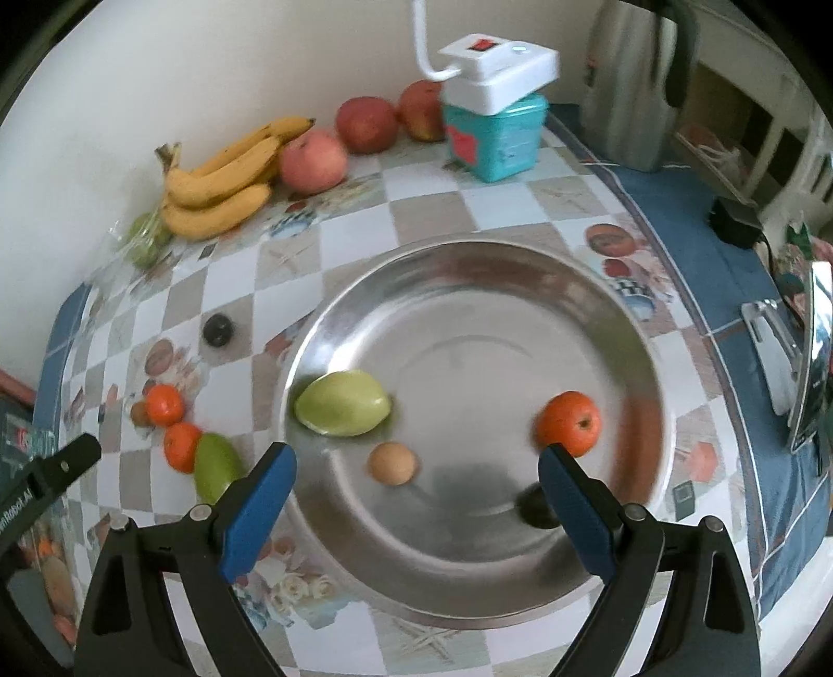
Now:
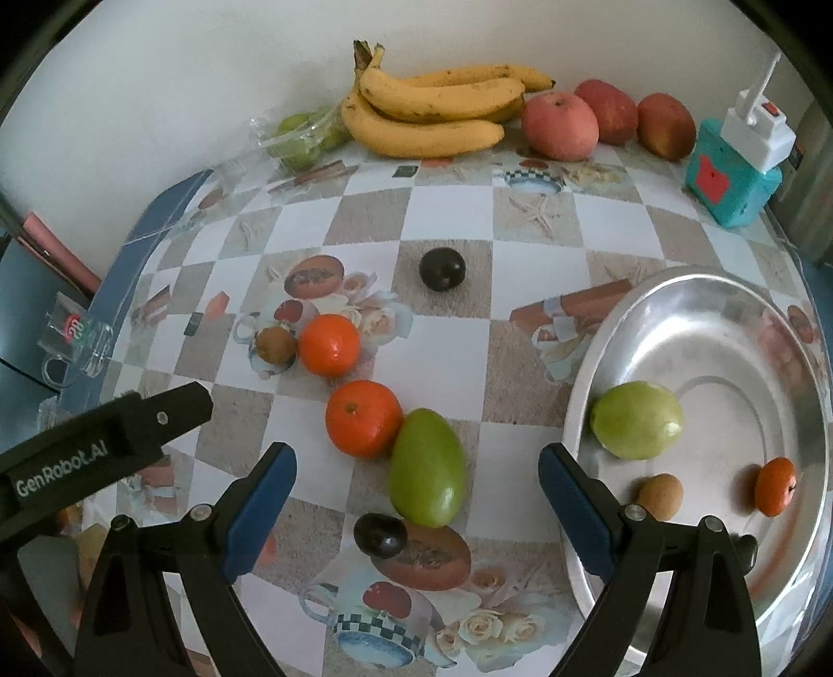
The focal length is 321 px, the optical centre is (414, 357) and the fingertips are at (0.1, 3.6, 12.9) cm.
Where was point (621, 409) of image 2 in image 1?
[310, 400]
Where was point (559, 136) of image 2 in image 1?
[304, 175]
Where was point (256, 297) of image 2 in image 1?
[131, 382]
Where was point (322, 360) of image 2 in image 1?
[160, 416]
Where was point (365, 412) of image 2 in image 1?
[177, 443]
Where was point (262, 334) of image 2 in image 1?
[132, 408]
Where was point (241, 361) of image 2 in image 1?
[131, 431]
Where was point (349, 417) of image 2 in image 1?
[171, 449]
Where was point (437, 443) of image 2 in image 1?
[215, 454]
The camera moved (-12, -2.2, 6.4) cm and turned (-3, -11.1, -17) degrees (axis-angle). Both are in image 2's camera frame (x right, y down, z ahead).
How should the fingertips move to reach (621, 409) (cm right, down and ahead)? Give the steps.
Same point in image 1: (310, 400)
Lens distortion: too large to triangulate
Depth by eye ~ 12.0 cm
Right of the camera ~ 9.2 cm
Down from the camera ~ 2.3 cm
Offset = (right, down, depth) - fingertips = (9.2, 2.3, 12.0) - (0.1, 3.6, 12.9) = (9.1, -1.3, -0.9) cm
Would the fingertips close on that exact spot? no
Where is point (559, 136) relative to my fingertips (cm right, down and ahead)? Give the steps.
Same point in image 1: (304, 175)
Lens distortion: too large to triangulate
Depth by eye ~ 20.1 cm
Right of the camera ~ 12.2 cm
Down from the camera ~ -18.7 cm
Offset = (right, down, depth) - fingertips = (12.2, -18.7, 20.1) - (0.1, 3.6, 12.9) = (12.1, -22.3, 7.2) cm
Would the fingertips close on that exact spot? no
